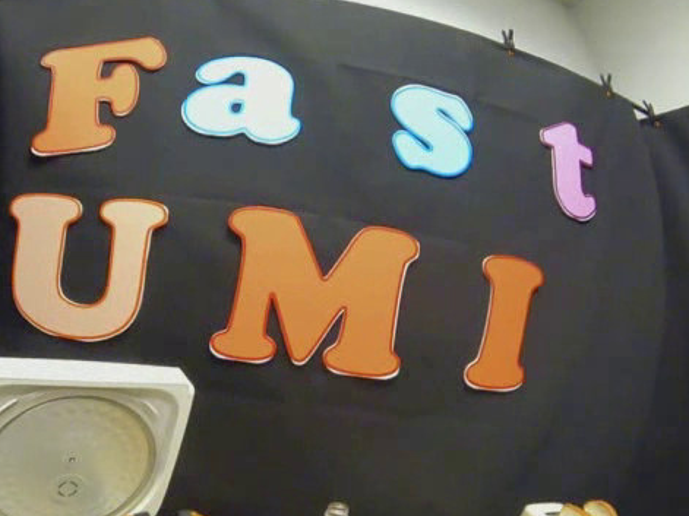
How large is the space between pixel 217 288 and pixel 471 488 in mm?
737

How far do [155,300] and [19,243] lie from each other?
0.319m

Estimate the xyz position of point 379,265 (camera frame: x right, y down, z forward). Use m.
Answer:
(0.069, 0.014, 0.904)

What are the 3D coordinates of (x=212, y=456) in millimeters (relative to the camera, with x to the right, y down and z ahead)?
(-228, 425, 782)

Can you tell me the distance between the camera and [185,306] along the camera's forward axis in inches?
31.91

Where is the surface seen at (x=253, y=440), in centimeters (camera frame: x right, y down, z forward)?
(-15.3, 38.6, 80.4)

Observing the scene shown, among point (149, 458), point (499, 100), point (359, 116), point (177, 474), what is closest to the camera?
point (149, 458)

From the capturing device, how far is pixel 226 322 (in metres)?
0.824

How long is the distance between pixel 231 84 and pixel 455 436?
936mm

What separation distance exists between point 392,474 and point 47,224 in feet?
2.955

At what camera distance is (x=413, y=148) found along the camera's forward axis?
97.0 cm

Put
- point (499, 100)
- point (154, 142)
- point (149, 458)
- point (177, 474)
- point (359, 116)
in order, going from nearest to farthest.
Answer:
point (149, 458)
point (177, 474)
point (154, 142)
point (359, 116)
point (499, 100)

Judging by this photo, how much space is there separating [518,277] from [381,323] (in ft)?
1.143

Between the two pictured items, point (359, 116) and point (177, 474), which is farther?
point (359, 116)

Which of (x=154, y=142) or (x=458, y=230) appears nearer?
(x=154, y=142)

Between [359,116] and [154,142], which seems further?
[359,116]

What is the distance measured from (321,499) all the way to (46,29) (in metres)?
1.332

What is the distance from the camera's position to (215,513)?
0.764m

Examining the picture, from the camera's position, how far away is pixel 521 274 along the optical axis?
3.244ft

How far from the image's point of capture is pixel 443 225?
37.69 inches

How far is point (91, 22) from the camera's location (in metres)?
0.859

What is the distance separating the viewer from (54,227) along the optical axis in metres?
0.780

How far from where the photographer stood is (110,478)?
1.279 ft
